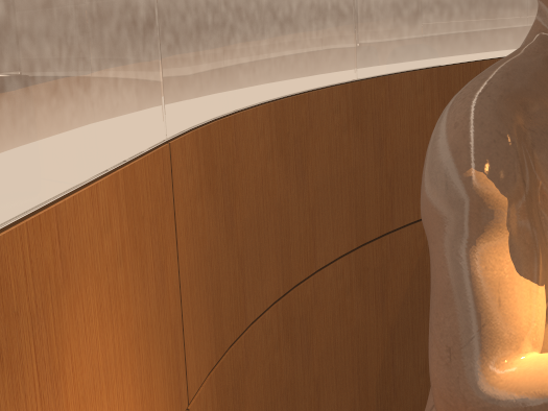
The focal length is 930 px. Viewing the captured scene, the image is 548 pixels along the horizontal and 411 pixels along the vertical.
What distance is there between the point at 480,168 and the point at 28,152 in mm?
510

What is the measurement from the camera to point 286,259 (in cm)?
247

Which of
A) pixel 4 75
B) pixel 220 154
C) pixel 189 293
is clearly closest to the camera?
pixel 4 75

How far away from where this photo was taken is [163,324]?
1.61m

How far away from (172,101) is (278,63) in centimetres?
72

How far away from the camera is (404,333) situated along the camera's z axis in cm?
324

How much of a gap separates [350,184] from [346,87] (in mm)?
293

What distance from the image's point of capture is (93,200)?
1268mm

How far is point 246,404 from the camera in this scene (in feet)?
7.24

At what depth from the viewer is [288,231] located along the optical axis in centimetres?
248

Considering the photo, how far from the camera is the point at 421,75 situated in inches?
125

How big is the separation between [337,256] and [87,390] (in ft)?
5.36

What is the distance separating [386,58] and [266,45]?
79 centimetres

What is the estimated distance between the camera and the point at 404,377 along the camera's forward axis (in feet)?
10.7

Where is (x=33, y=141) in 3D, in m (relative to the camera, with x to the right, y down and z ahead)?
(-0.29, -0.08, 1.08)

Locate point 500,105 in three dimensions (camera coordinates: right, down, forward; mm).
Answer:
(222, -98, 943)

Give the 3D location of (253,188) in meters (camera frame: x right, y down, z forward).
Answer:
(-0.05, -0.04, 2.23)

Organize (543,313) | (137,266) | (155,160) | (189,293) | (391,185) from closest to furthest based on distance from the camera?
(543,313)
(137,266)
(155,160)
(189,293)
(391,185)

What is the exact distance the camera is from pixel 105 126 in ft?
4.40

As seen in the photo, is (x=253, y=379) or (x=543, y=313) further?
(x=253, y=379)

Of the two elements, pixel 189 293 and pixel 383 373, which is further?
pixel 383 373

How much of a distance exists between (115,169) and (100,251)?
15 cm
